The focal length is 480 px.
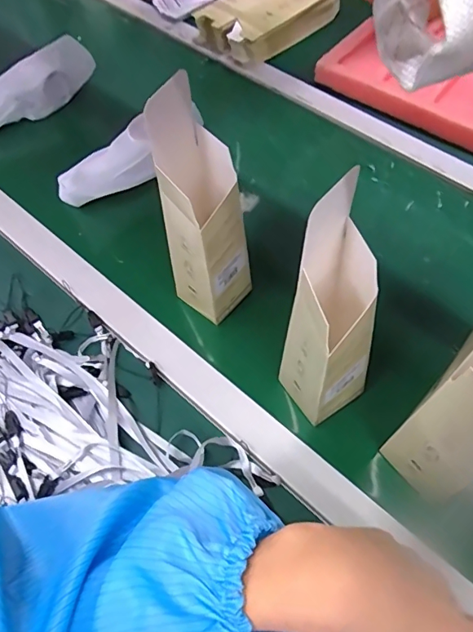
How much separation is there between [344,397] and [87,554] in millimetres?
253

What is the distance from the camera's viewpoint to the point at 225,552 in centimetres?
25.3

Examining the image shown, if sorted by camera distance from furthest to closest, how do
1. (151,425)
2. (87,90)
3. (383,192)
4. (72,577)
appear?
(87,90)
(383,192)
(151,425)
(72,577)

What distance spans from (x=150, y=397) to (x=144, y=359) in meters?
0.041

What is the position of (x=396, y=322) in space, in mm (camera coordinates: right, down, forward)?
(177, 8, 524)

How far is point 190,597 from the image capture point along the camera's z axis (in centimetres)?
24.4

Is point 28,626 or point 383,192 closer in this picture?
point 28,626

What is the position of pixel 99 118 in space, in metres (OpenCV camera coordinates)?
(-0.241, -0.346, 0.835)

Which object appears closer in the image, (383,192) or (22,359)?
(22,359)

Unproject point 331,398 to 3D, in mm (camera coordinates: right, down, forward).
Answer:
(83, 71, 414)

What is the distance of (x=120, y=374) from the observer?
0.486 meters

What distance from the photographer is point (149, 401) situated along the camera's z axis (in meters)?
0.474

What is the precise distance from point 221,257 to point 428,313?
0.811ft

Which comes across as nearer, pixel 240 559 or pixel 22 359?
pixel 240 559

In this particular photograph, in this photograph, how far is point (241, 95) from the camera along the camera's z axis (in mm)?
781

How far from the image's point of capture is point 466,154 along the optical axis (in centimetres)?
69.2

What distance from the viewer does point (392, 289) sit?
1.775 ft

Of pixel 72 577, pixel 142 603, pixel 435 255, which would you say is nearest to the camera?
pixel 142 603

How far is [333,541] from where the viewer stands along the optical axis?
240 mm

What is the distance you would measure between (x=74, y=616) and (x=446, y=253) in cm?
52.5

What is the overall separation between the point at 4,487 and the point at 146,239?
1.216 feet

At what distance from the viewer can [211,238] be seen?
0.406 metres

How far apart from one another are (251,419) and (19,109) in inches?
23.25
